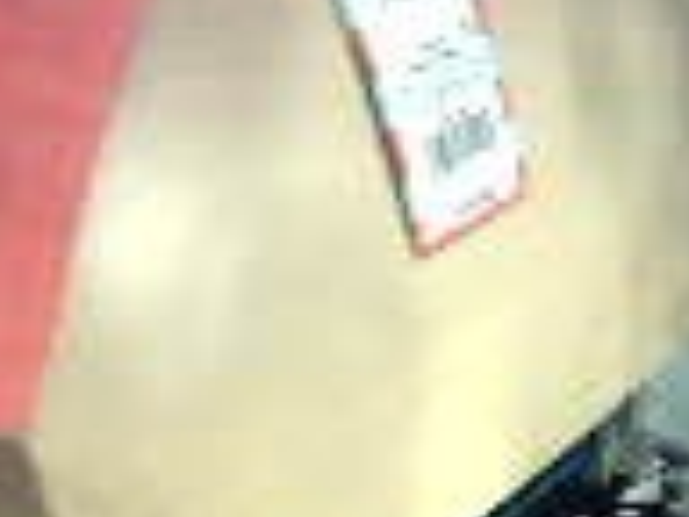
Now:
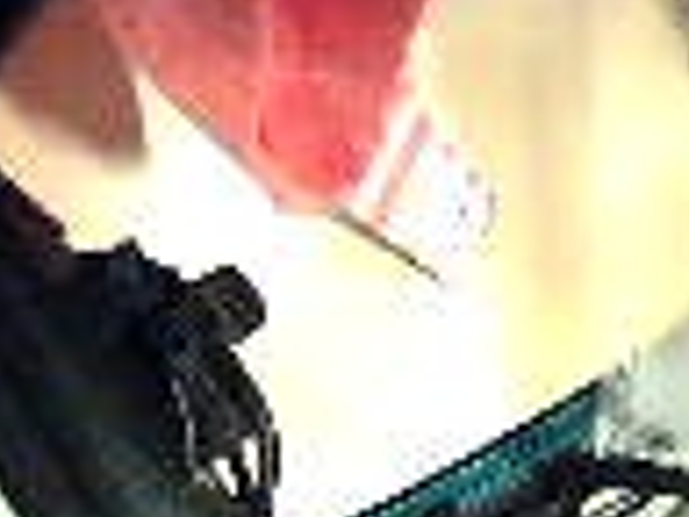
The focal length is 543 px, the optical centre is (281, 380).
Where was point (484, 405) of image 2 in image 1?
[484, 467]
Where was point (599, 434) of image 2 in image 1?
[606, 463]
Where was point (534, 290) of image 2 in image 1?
[552, 293]
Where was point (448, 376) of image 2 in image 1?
[431, 438]
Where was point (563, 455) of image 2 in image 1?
[569, 487]
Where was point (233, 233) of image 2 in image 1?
out of view
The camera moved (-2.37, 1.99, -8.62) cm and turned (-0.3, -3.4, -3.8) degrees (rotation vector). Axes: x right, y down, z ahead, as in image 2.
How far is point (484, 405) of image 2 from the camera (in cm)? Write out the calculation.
Same point in image 1: (484, 467)
Lens distortion: too large to triangulate
Depth by eye ~ 25.0 cm
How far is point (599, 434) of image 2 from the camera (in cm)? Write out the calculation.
Same point in image 1: (606, 463)
Lens distortion: too large to triangulate
Depth by eye ~ 38.6 cm
